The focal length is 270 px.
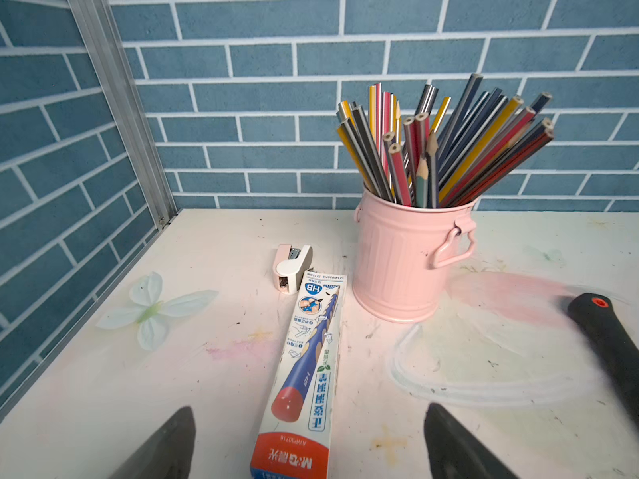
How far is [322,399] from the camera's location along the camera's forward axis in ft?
0.584

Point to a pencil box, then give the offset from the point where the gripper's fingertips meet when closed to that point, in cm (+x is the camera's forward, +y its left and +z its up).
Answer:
[304, 364], offset (10.8, 0.8, -3.4)

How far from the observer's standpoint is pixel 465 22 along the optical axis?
1.108 feet

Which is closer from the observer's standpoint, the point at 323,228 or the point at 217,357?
the point at 217,357

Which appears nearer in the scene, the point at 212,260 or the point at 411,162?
the point at 411,162

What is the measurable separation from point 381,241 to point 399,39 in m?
0.259

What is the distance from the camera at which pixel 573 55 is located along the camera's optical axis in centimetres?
36.3

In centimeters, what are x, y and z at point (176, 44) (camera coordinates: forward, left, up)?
(33.5, 17.5, 22.1)

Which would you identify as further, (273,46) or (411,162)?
(273,46)

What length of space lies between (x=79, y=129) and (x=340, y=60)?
341 millimetres

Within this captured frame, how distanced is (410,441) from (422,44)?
393 millimetres

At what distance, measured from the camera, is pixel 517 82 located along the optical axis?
374mm

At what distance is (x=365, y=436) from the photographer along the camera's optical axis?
179 mm

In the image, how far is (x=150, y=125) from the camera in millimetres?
383

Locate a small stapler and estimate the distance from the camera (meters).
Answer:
[291, 267], 0.283 meters

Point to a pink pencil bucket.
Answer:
(407, 265)

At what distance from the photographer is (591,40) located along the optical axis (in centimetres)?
35.6

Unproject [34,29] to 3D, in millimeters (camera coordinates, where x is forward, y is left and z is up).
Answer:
(295, 312, 215)

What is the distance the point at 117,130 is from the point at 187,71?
14.1cm

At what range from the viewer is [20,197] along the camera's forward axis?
0.278 metres
